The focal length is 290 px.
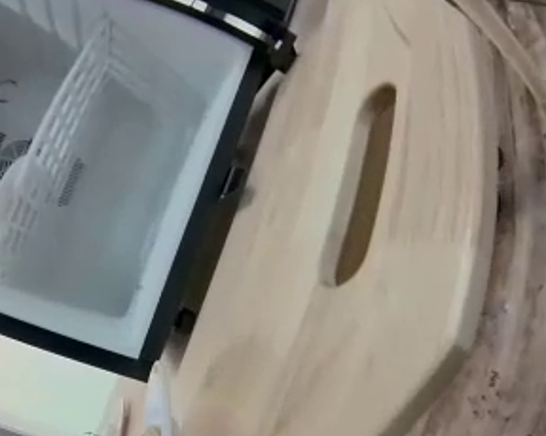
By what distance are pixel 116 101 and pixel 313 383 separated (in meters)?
0.509

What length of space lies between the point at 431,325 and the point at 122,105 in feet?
1.702

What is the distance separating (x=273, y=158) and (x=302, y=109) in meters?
0.051

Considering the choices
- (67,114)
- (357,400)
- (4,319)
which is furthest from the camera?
(67,114)

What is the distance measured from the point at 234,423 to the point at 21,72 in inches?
23.97

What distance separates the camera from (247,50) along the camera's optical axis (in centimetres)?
34.8

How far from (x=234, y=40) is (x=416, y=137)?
0.289 metres

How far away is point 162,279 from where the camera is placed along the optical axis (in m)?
0.251

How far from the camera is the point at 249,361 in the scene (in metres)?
0.163

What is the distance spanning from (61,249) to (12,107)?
0.274 metres

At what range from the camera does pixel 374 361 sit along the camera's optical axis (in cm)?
10.1

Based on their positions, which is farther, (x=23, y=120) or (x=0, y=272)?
(x=23, y=120)

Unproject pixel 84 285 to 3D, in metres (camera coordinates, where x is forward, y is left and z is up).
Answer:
(0.368, 0.286, -0.093)

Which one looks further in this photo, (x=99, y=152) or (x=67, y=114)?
(x=99, y=152)

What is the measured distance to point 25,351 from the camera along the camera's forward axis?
70.8 cm

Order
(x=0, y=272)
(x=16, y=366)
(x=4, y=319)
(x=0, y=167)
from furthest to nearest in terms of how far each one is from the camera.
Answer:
(x=16, y=366) → (x=0, y=167) → (x=0, y=272) → (x=4, y=319)

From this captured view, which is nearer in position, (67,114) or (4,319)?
(4,319)

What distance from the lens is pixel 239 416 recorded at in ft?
0.463

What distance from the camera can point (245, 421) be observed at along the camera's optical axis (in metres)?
0.134

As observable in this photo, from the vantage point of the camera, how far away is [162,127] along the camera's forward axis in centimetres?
48.1

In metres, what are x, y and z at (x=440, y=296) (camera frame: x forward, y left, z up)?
(0.095, -0.057, -0.023)

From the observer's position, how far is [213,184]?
292 millimetres

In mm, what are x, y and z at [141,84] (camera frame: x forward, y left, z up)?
(420, 188, 220)
